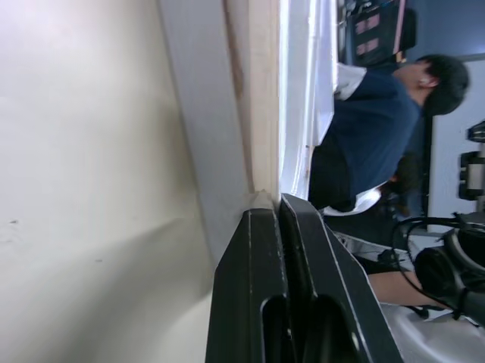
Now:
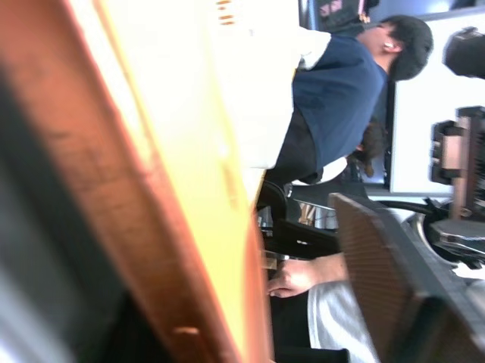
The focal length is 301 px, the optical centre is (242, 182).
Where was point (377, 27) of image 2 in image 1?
[413, 64]
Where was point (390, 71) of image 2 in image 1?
[425, 105]
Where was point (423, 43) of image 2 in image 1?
[459, 79]
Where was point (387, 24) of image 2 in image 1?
[423, 62]
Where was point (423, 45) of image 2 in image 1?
[460, 82]
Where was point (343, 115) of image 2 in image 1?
[377, 144]
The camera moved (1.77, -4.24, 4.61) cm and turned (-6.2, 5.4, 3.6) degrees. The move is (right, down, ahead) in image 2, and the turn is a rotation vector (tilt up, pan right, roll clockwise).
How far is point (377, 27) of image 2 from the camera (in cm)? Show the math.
In image 1: (413, 64)
Lens distortion: small
With the camera's turn undone = (413, 64) rotated by (6.2, -5.4, -3.6) degrees = (376, 21)
Parallax in y = 21 − 27 = -6 px, too small to triangulate
Estimated depth ≈ 100.1 cm
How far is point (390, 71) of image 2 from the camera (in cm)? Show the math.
In image 1: (425, 105)
Lens distortion: small
With the camera's turn undone = (425, 105) rotated by (6.2, -5.4, -3.6) degrees = (388, 64)
Parallax in y = 64 − 71 = -7 px, too small to triangulate
Estimated depth ≈ 101.8 cm
